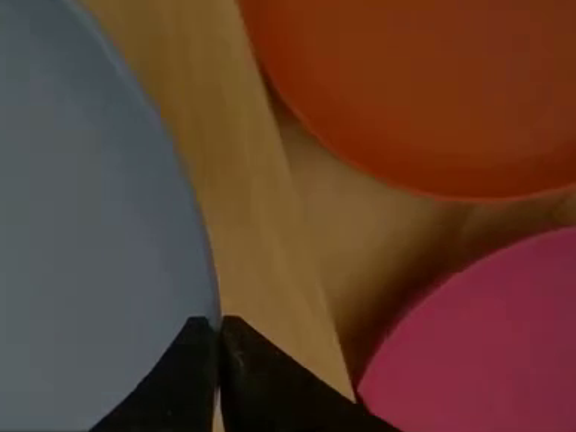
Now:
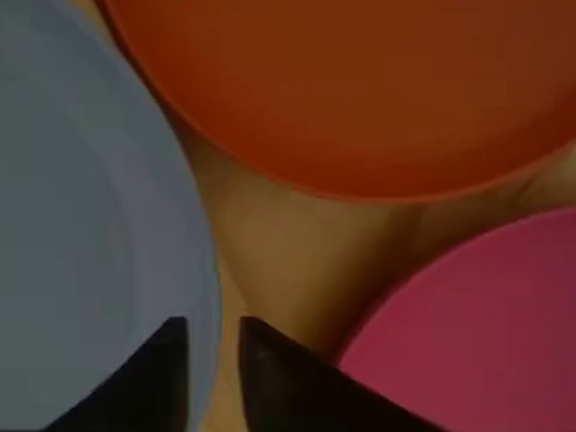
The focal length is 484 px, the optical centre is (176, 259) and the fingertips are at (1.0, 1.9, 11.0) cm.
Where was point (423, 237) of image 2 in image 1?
[467, 235]
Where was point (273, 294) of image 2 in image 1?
[324, 279]
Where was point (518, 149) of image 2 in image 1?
[563, 167]
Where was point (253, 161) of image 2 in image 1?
[338, 146]
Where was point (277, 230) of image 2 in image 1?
[339, 216]
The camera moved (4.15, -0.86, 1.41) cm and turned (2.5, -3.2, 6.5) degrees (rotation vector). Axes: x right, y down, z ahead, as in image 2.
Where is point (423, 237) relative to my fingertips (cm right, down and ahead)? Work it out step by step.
Same point in image 1: (467, 235)
Lens distortion: small
Corrected for the turn = (467, 235) rotated by (-2.5, 3.2, -6.5) degrees = (501, 220)
Shift in x = 501 - 423 = 78 px
Pixels from centre = 501 - 176 = 325 px
Depth = (focal length * move right - pixels from centre * move ahead) / shift = (484 * 4.15 - 325 * 1.41) / 78 = (2008.6 - 458.25) / 78 = 1550.35 / 78 = 19.9 cm
Right of the camera = (x - centre x) * depth / focal length = (423 - 176) * 19.9 / 484 = 10.2 cm
Down from the camera = (y - centre y) * depth / focal length = (237 - 259) * 19.9 / 484 = -0.9 cm
Offset = (right, down, depth) - fingertips = (10.2, -0.9, 19.9) - (1.0, 1.9, 11.0) = (9.2, -2.8, 8.9) cm
Between the fingers? no
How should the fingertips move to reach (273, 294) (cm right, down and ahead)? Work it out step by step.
Same point in image 1: (324, 279)
Lens distortion: small
Corrected for the turn = (324, 279) rotated by (-2.5, 3.2, -6.5) degrees = (357, 282)
Shift in x = 357 - 273 = 84 px
Pixels from centre = 357 - 176 = 181 px
Depth = (focal length * move right - pixels from centre * move ahead) / shift = (484 * 4.15 - 181 * 1.41) / 84 = (2008.6 - 255.21) / 84 = 1753.39 / 84 = 20.9 cm
Right of the camera = (x - centre x) * depth / focal length = (273 - 176) * 20.9 / 484 = 4.2 cm
Down from the camera = (y - centre y) * depth / focal length = (294 - 259) * 20.9 / 484 = 1.5 cm
Offset = (right, down, depth) - fingertips = (4.2, 1.5, 20.9) - (1.0, 1.9, 11.0) = (3.2, -0.4, 9.9) cm
Between the fingers? no
